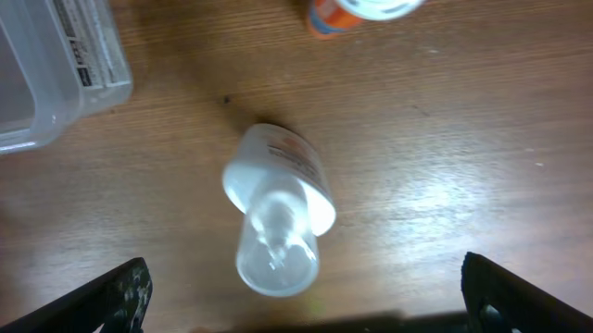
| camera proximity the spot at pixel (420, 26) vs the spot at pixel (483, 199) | spot at pixel (420, 26) |
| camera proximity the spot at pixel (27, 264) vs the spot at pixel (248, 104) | spot at pixel (248, 104) |
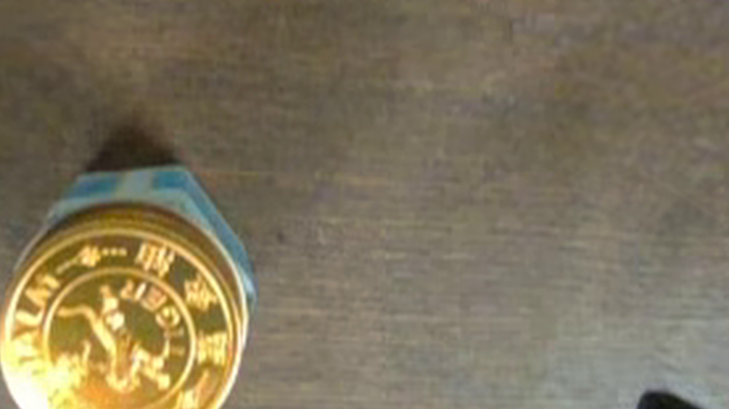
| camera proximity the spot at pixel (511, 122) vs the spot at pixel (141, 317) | spot at pixel (141, 317) |
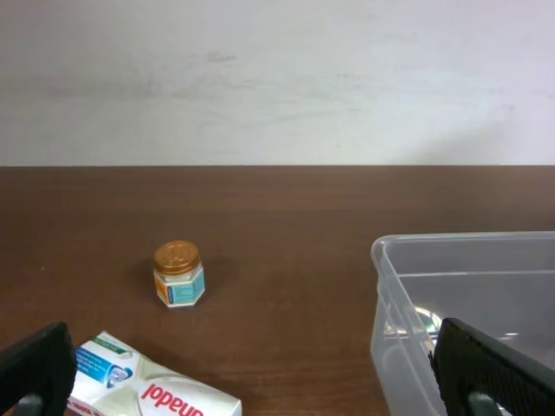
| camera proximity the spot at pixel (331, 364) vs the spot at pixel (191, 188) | spot at pixel (331, 364) |
